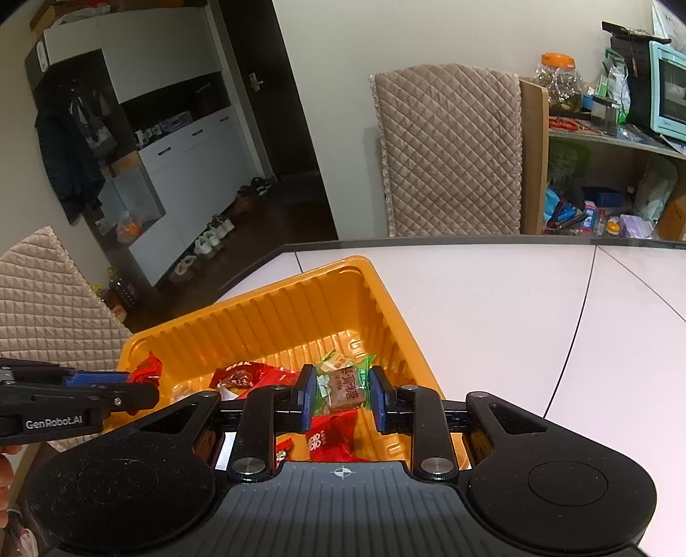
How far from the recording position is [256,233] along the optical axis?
2237 millimetres

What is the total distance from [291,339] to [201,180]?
7.717 feet

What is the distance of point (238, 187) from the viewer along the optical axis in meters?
2.633

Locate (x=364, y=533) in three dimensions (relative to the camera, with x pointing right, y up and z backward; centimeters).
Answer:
(0.3, -3.7, -4.0)

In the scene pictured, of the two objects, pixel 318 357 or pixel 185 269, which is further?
pixel 185 269

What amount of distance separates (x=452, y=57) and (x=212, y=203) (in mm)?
2085

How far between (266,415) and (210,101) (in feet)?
9.762

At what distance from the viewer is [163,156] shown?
179.8 cm

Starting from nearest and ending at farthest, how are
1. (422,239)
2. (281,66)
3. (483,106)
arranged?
(422,239), (483,106), (281,66)

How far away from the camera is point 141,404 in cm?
16.8

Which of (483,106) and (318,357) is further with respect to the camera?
(483,106)

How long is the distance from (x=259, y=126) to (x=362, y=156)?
6.711 ft

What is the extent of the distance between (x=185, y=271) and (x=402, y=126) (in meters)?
1.713

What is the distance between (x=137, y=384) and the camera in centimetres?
17.1

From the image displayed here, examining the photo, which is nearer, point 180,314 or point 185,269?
point 180,314

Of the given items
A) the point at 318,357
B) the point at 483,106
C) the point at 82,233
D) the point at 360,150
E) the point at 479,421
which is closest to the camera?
the point at 479,421

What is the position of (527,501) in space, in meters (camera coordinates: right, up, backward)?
(0.033, -0.037, -0.041)

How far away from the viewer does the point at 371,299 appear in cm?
26.3

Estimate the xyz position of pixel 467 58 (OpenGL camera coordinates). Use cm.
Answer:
(41.6, 78.9, -78.9)

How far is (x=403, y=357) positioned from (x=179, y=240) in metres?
2.248

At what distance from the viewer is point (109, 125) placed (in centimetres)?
146.4

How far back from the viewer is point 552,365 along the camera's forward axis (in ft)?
0.784

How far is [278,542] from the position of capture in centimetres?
3.8
